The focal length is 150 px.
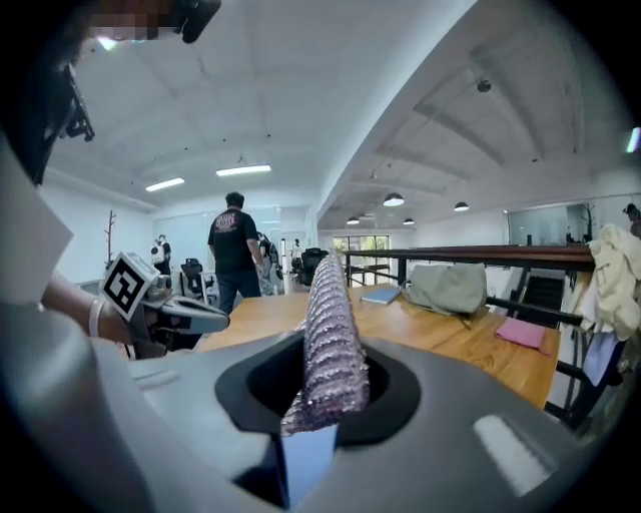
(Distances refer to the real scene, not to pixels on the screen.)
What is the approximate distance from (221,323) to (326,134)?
134.93 inches

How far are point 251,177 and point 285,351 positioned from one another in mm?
4657

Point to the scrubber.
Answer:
[332, 331]

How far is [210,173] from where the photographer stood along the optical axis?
349.8 cm

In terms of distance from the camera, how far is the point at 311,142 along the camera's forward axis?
299.3 cm

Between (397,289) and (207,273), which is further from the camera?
(207,273)

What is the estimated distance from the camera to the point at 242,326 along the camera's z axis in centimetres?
50.6

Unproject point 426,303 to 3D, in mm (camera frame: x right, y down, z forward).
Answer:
(424, 185, 524)

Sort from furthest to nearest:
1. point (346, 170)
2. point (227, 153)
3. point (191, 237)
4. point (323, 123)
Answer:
point (191, 237) > point (227, 153) > point (323, 123) > point (346, 170)

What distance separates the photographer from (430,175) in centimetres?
378.5

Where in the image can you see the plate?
(306, 462)

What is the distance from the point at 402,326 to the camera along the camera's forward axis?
1.443 feet

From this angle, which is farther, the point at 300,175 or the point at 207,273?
the point at 300,175

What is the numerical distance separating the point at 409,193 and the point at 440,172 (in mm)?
1308

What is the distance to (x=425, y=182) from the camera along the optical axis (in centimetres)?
419.8

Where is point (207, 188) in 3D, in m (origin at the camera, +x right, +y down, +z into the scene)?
(-3.209, -1.947, 3.509)

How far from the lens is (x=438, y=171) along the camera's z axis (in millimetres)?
3523

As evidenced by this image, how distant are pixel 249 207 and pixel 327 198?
85.85 inches

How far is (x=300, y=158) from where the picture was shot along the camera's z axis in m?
3.53
